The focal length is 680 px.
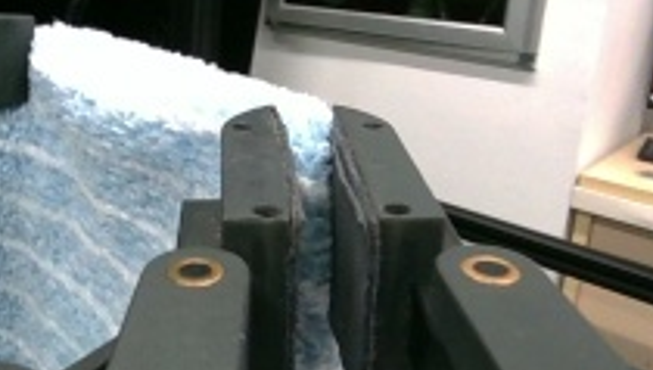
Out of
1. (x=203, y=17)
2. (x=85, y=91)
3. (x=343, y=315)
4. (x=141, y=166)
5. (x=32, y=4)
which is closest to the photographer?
(x=343, y=315)

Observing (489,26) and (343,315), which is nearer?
(343,315)

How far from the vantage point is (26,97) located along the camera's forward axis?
0.172 meters

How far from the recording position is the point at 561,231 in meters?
1.293

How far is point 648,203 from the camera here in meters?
1.196

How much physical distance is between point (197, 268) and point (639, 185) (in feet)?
4.199

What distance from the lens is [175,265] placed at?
70 mm

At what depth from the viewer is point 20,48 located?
0.563ft

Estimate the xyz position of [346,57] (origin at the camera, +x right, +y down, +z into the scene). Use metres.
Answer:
(0.041, -0.279, 1.473)

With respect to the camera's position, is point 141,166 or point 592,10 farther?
point 592,10

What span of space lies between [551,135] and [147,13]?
2.701 feet

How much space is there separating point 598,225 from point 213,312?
1.289 meters

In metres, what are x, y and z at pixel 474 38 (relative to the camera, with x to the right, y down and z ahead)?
(0.273, -0.276, 1.288)

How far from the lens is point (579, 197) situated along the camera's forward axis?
1.257 meters

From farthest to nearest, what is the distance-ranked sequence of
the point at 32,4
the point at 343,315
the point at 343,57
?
1. the point at 343,57
2. the point at 32,4
3. the point at 343,315

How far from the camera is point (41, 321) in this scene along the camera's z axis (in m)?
0.164

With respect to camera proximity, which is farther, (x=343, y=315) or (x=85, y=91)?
(x=85, y=91)

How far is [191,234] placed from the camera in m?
0.086

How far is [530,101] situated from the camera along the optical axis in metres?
1.272

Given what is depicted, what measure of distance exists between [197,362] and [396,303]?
33 millimetres

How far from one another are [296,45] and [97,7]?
18.46 inches

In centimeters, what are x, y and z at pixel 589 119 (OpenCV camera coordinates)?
(45.6, -11.8, 124.4)

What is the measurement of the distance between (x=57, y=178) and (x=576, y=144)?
1.199 meters
